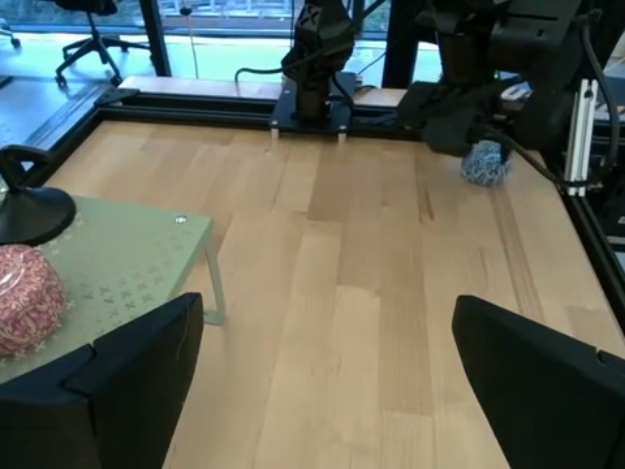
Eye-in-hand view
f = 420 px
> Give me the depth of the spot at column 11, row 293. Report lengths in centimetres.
22.5
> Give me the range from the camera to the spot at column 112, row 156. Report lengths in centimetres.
63.7
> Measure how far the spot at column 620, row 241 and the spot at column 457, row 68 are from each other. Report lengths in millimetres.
507
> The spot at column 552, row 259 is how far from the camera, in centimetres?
50.3
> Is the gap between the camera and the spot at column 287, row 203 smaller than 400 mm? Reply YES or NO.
NO.
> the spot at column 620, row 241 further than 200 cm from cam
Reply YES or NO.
NO.
